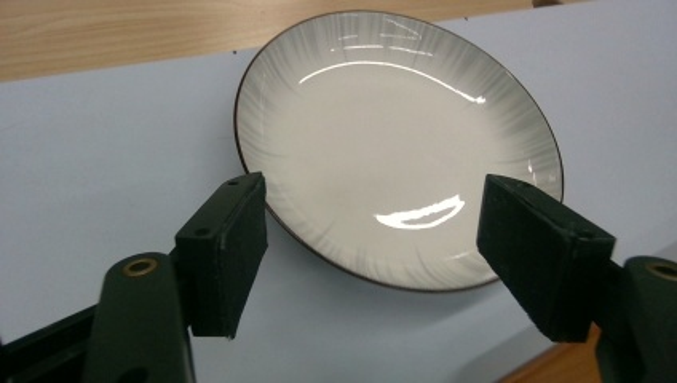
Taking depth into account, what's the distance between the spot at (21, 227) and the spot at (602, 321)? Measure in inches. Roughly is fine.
9 in
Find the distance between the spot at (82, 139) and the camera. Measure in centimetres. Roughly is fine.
18 cm
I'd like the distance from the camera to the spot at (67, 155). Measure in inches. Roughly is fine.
7 in
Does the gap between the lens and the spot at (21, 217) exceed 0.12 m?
Yes
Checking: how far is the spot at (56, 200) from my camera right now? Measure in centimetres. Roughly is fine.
17 cm
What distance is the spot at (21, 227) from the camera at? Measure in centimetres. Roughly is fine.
16 cm
